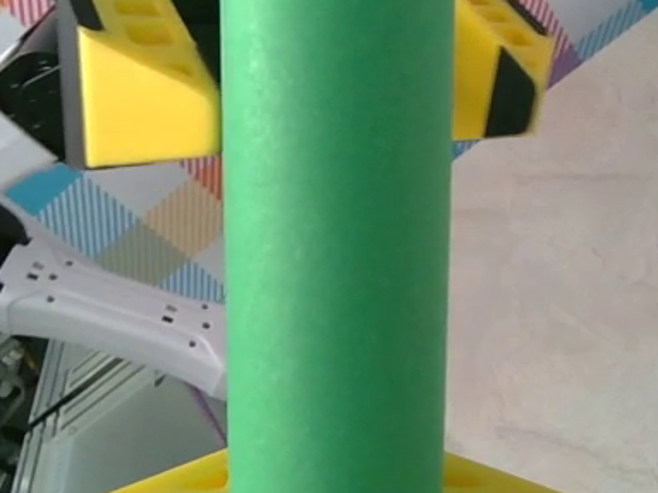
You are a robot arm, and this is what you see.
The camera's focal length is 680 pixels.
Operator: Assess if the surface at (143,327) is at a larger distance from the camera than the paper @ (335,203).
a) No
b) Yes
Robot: b
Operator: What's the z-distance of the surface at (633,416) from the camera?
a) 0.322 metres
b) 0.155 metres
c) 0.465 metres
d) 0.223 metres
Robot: c
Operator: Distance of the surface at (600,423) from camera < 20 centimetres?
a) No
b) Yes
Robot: a
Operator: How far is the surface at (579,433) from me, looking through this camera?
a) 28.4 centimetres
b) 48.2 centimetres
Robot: b
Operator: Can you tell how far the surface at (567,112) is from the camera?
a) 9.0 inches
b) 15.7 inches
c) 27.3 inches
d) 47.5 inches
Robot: c
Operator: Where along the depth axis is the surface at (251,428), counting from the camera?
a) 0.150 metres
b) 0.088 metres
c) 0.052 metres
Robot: c
